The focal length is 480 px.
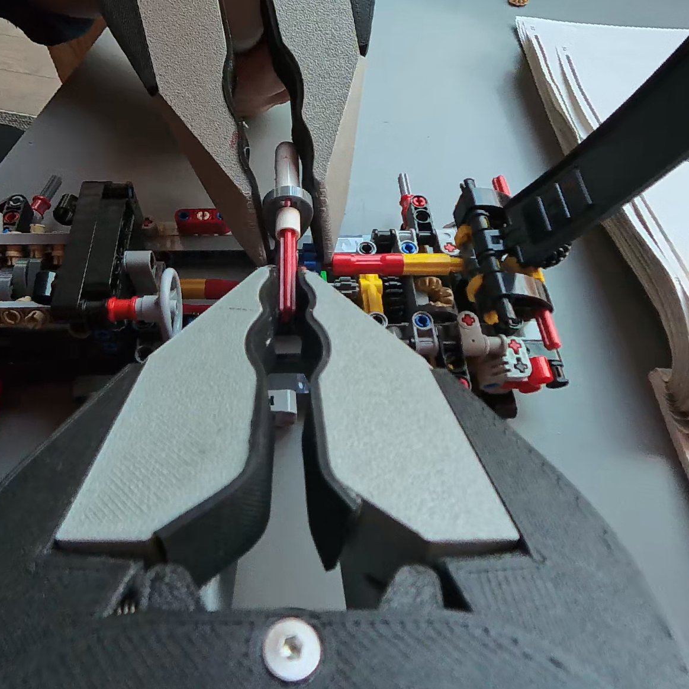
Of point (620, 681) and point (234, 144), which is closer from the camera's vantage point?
point (620, 681)

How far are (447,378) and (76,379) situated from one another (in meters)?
0.13

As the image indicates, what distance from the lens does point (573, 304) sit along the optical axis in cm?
21.7

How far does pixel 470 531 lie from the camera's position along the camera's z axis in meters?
0.07

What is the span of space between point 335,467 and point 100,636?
3.8cm

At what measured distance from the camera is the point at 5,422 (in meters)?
0.16

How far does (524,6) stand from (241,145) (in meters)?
0.30

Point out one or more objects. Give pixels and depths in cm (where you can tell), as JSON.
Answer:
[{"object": "grey ring", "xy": [287, 199]}, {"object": "thin red axle", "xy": [287, 276], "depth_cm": 12.9}]

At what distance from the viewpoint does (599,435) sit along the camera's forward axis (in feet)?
0.62

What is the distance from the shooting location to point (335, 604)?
151 mm

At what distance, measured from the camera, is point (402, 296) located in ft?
0.57

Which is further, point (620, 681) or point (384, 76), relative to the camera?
point (384, 76)

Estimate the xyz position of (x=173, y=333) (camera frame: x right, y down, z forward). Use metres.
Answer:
(-0.053, -0.004, 0.140)

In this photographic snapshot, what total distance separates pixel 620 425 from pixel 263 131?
0.693 ft

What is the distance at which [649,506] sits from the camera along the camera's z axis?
0.592 ft

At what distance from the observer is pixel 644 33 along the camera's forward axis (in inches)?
12.79

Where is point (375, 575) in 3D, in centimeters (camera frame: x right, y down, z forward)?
(0.4, 3.4, 7.5)
